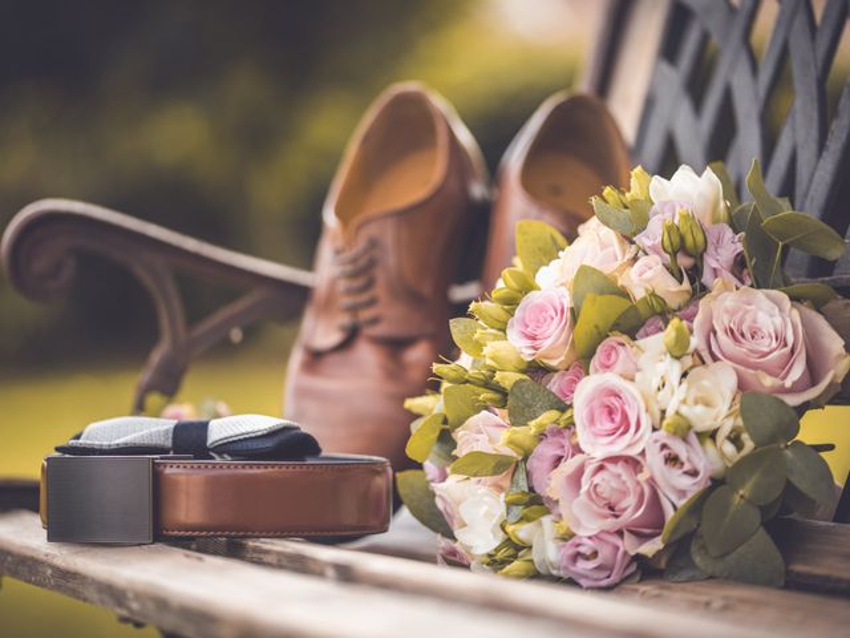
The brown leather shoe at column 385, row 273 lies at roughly 0.891 m from the camera.
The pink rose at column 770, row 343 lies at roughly 0.597 m from the camera.
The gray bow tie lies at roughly 0.673 m from the camera.
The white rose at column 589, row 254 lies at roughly 0.643 m from the camera.
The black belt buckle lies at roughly 0.642 m from the camera.
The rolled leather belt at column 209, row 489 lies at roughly 0.638 m from the camera.
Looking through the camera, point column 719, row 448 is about 0.591 m away.
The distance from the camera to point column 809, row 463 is 0.583 m.
